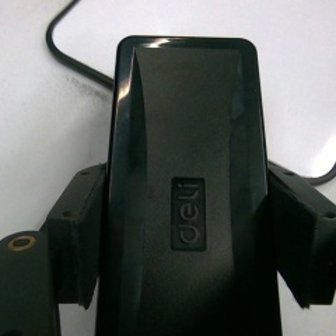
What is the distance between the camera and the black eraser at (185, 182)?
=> 8.2 centimetres.
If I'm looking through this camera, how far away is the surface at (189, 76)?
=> 9.2 centimetres.
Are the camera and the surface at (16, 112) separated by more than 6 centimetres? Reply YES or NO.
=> YES.
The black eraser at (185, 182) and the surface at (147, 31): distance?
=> 11.5 centimetres.
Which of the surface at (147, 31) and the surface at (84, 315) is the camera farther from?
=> The surface at (147, 31).
